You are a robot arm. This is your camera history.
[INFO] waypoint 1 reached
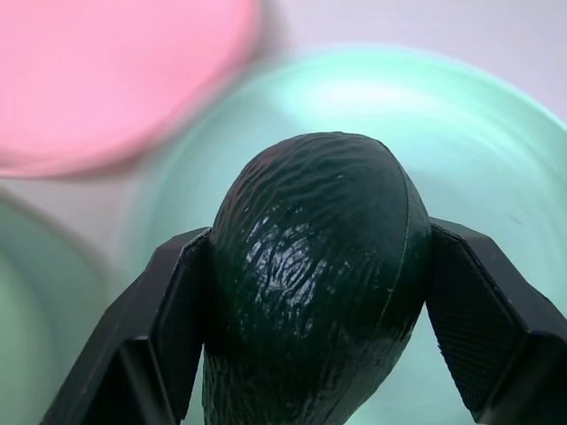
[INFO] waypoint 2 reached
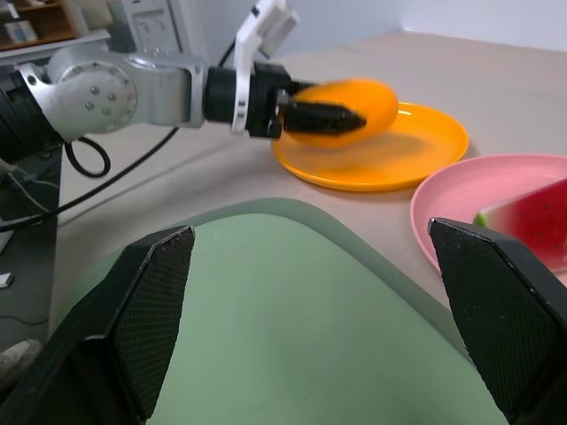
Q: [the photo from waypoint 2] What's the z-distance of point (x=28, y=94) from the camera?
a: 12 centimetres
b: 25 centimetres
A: b
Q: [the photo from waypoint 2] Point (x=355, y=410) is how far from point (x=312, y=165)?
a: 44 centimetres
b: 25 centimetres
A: b
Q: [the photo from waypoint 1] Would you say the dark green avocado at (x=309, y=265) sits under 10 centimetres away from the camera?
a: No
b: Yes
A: b
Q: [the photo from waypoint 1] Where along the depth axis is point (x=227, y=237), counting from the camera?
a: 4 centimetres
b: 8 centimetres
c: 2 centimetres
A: b
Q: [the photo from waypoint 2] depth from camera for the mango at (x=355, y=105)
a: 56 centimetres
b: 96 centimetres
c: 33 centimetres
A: c
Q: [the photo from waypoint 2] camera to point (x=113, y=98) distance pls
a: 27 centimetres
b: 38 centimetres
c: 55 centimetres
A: a
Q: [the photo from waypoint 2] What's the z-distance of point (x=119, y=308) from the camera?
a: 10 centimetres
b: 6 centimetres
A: b
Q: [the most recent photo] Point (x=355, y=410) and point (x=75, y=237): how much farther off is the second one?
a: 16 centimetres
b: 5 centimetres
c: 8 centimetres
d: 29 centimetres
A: a
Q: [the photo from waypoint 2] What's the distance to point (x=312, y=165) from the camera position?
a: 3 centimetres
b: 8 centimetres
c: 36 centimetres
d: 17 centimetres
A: c
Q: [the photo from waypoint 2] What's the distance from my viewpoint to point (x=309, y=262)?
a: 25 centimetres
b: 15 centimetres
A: a
